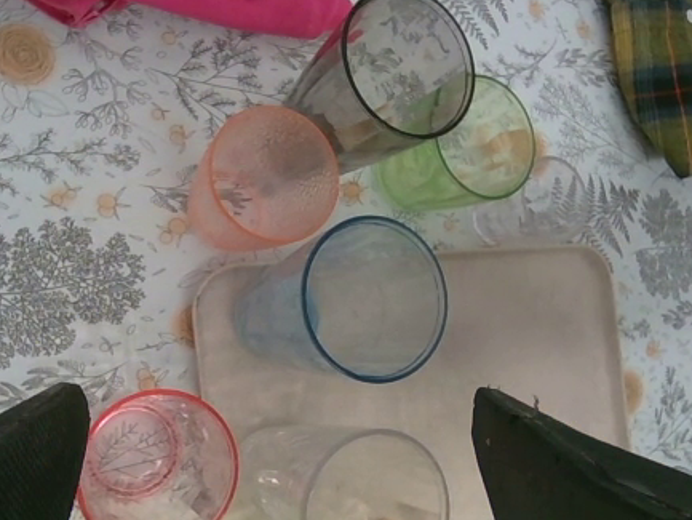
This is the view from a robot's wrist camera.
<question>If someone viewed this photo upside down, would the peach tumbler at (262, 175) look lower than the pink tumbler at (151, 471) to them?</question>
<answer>Yes.</answer>
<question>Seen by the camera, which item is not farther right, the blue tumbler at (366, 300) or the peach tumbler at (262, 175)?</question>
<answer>The peach tumbler.</answer>
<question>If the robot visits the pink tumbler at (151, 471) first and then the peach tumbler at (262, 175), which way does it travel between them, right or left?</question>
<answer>Right.</answer>
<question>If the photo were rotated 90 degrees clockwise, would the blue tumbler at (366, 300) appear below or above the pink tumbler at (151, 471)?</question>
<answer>Below.</answer>
